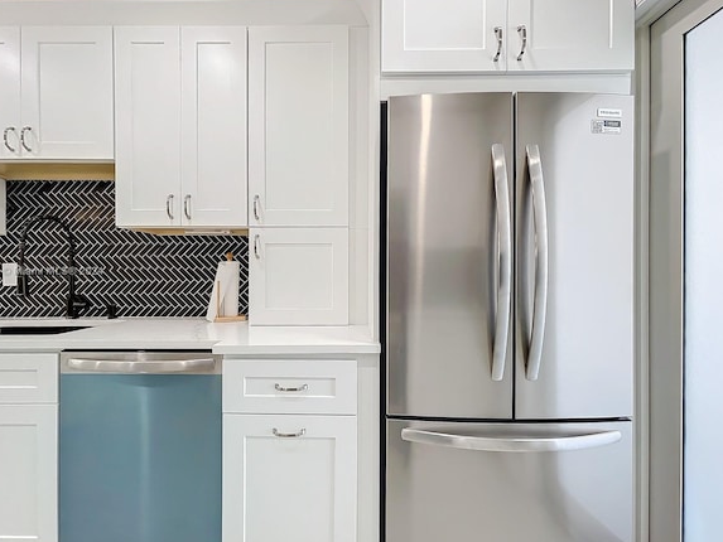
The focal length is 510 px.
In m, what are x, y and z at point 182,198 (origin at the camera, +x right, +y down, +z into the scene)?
(-0.79, -0.32, 2.25)

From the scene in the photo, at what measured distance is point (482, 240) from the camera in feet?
5.64

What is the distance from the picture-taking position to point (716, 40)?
162 cm

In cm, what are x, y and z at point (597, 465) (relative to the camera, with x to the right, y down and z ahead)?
(80, 66, 177)

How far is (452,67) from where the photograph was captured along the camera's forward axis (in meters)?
1.81

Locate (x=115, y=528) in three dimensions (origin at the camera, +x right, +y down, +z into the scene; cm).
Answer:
(-92, 96, 188)

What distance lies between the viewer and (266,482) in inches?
70.9

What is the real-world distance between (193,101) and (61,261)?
1111 millimetres

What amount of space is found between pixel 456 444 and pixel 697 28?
1553mm

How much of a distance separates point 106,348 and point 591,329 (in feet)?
5.71

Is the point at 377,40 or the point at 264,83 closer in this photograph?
the point at 377,40

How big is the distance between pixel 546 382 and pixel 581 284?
1.15 feet

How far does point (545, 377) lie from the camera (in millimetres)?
1743

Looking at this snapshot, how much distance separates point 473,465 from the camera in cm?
175

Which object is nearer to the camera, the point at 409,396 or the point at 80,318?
the point at 409,396

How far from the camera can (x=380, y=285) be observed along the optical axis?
1.82 m

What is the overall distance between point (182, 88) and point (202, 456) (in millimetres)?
1544

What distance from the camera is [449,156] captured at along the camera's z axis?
5.66 feet

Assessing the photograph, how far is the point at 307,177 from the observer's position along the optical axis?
2.25 meters

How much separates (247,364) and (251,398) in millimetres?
121

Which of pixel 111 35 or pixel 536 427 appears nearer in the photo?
pixel 536 427
